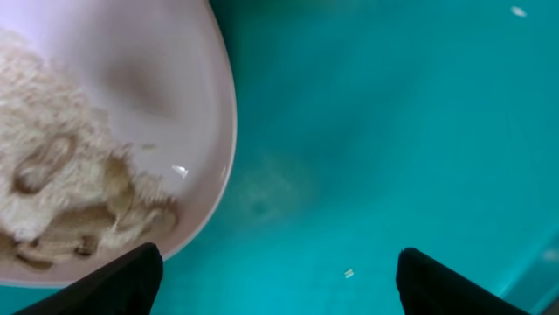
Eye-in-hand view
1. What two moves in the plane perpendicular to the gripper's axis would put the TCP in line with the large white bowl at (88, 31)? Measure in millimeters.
72 mm to the left, 68 mm up
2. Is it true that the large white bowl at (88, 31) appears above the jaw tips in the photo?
yes
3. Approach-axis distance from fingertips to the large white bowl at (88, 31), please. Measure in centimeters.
5 cm
